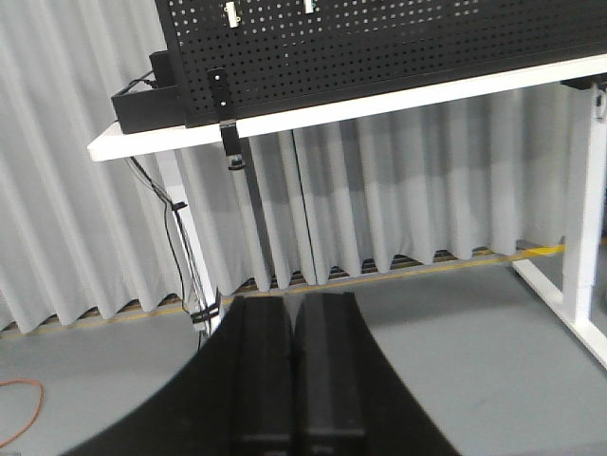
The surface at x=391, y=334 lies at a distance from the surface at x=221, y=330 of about 4.9 feet.
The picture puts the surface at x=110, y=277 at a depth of 5.8 feet.
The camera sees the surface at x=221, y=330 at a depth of 0.3 feet.
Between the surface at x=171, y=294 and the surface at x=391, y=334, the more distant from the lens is the surface at x=171, y=294.
